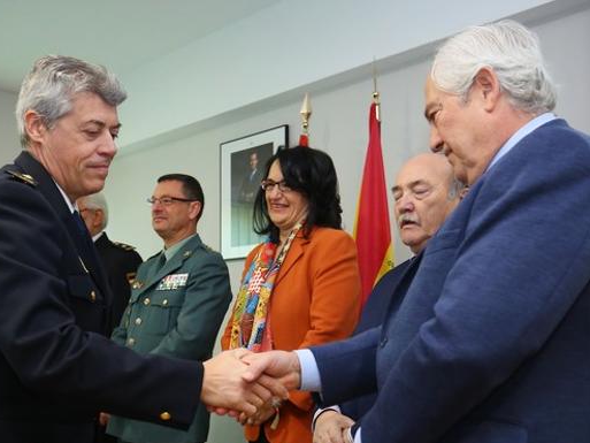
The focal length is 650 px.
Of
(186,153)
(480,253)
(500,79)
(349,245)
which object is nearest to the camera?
(480,253)

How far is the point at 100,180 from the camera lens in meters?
1.50

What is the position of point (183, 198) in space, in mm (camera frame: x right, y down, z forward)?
(-534, -110, 3122)

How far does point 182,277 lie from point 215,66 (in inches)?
73.5

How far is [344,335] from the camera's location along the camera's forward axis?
216cm

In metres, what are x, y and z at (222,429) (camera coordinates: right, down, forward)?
(-0.42, 1.21, 3.79)

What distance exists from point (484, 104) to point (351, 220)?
226 centimetres

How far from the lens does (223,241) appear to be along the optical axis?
13.4ft

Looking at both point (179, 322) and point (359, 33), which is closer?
point (179, 322)

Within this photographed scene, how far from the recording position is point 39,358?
45.1 inches

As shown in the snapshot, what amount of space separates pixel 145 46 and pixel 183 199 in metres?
1.90

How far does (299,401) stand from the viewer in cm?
204

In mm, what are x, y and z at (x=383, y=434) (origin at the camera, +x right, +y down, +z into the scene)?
(134, 322, 991)

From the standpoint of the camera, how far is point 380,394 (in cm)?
103

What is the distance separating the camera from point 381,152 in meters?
2.90

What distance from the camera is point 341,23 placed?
3.36 metres

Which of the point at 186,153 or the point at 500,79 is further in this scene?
the point at 186,153

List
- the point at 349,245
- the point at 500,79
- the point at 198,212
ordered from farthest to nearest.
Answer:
the point at 198,212
the point at 349,245
the point at 500,79

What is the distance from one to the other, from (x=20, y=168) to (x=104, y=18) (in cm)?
308

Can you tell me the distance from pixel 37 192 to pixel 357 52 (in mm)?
2283

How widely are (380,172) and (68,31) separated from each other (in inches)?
102

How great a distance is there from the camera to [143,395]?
1209 mm

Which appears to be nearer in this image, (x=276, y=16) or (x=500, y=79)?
(x=500, y=79)
